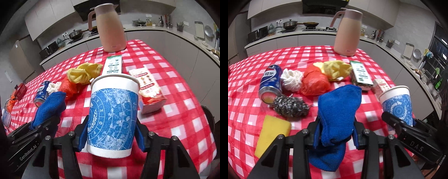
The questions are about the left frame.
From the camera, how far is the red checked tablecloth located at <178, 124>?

12.3 centimeters.

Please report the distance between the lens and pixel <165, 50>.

Pixel <165, 50> sits about 138.2 centimeters away.

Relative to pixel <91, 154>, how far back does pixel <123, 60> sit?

I'd say 17.7 centimeters.

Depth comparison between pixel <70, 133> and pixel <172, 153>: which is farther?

Pixel <70, 133> is further away.

